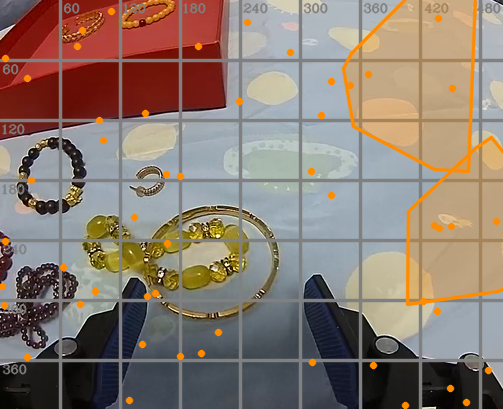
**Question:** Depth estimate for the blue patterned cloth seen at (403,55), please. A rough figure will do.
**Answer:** 23cm

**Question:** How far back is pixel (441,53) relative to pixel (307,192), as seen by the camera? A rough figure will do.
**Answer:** 7cm

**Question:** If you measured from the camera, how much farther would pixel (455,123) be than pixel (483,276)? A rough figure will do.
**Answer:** 5cm

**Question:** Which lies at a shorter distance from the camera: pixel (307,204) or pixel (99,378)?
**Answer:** Pixel (99,378)

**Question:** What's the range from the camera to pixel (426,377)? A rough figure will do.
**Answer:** 7cm

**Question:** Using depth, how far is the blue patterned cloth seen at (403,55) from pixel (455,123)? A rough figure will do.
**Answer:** 8cm

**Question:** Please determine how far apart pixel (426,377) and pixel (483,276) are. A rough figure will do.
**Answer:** 10cm

